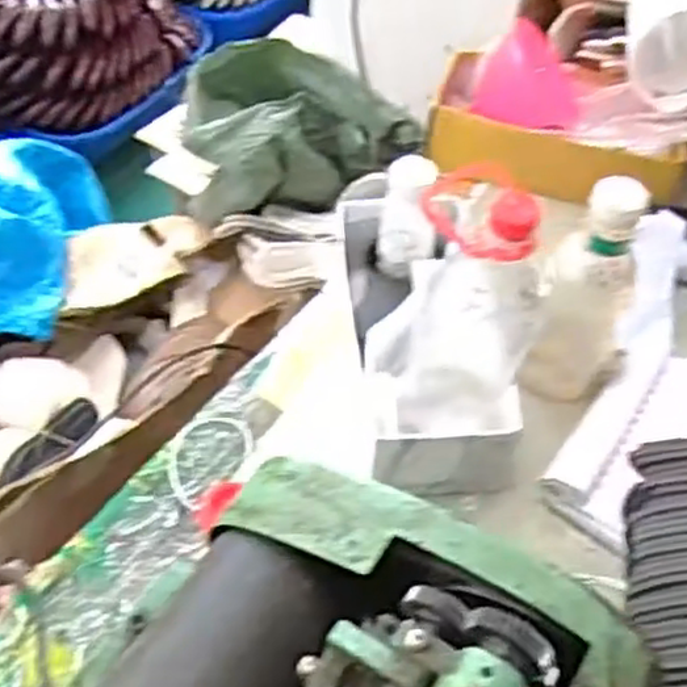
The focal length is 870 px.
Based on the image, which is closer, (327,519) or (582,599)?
(582,599)

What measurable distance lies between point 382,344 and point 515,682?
392mm

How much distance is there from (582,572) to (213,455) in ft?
1.07

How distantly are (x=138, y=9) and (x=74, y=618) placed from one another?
1489mm

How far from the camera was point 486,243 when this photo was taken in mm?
536

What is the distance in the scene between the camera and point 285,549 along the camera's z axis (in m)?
0.49

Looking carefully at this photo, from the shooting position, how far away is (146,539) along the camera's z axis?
0.71 metres

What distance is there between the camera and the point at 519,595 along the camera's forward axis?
1.439 feet

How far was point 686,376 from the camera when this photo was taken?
81.8 cm

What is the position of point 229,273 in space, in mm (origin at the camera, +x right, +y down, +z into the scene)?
(-182, -111, 1390)

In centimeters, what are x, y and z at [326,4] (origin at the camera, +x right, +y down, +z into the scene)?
(-2.3, -45.7, 117.2)

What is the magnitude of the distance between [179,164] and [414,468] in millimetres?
917

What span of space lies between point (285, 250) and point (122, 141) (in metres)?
0.73

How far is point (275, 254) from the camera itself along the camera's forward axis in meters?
1.26

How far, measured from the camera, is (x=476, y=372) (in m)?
0.69

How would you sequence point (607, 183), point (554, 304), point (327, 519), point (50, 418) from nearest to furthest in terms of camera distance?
point (327, 519)
point (607, 183)
point (554, 304)
point (50, 418)

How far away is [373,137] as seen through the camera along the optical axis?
4.145 feet

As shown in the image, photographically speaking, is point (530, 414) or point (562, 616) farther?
point (530, 414)

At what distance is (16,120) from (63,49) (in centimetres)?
18.1

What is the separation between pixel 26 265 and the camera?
127.8 centimetres

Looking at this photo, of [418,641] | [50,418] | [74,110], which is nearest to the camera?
[418,641]

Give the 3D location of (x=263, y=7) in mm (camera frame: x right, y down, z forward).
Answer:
(-201, -845, 2184)

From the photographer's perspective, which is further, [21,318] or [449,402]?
[21,318]
